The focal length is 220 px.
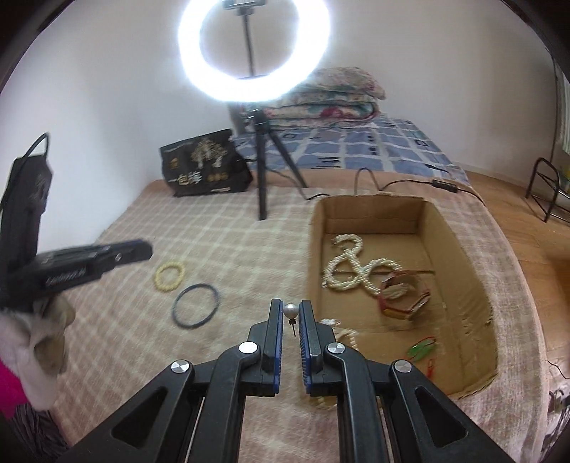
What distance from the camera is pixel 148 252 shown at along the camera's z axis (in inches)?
6.93

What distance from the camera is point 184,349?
0.22 meters

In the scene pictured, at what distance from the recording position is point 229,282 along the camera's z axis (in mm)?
290

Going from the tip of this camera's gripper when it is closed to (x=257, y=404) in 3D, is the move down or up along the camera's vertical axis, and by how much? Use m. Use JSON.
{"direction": "down", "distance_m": 0.112}

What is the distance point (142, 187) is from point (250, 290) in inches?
24.39

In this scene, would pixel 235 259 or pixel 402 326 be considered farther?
pixel 235 259

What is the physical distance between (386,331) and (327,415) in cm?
10.3

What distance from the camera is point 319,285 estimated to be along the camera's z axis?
0.24 m

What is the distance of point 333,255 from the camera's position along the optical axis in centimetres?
28.8

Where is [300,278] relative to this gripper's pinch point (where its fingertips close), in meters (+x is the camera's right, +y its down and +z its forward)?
(0.017, 0.003, 0.148)

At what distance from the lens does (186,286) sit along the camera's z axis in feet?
0.97

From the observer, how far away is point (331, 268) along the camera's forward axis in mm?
266

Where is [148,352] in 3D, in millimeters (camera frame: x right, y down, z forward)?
(-176, 133, 216)

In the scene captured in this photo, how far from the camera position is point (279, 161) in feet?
2.14

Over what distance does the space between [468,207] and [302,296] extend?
39.3 centimetres

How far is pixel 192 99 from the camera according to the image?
2.388 ft

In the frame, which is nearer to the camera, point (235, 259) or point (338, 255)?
point (338, 255)

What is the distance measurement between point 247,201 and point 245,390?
0.42m

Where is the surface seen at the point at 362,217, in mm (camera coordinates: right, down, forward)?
(110, -44, 306)

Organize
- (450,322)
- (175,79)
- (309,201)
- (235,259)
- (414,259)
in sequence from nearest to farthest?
(450,322)
(414,259)
(235,259)
(309,201)
(175,79)

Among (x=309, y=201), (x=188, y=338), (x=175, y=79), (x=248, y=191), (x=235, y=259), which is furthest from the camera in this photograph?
(x=175, y=79)

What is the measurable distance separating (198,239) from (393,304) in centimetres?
33.0

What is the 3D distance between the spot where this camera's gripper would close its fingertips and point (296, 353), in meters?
0.10

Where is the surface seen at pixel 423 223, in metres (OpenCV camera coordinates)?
(0.203, -0.036, 0.281)

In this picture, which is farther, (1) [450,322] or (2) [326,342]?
(1) [450,322]

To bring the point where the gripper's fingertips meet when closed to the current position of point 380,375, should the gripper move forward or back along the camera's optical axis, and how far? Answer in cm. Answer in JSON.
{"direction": "back", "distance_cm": 6.4}

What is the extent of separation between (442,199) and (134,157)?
87.3 centimetres
